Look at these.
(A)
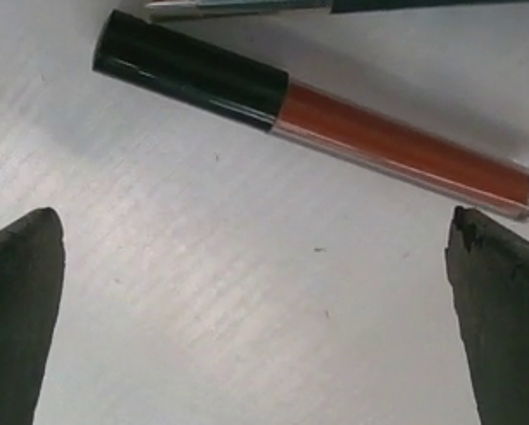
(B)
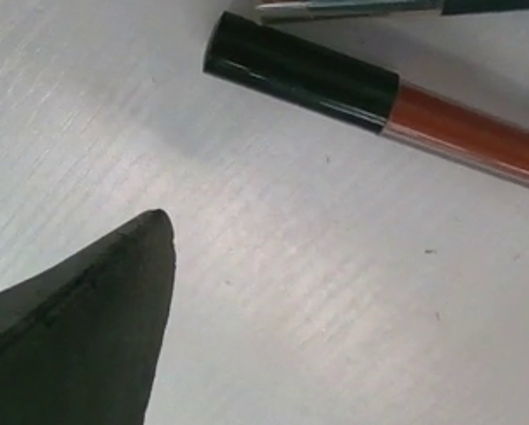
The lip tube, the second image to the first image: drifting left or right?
left

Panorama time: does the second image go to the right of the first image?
no

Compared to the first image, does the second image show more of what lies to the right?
no

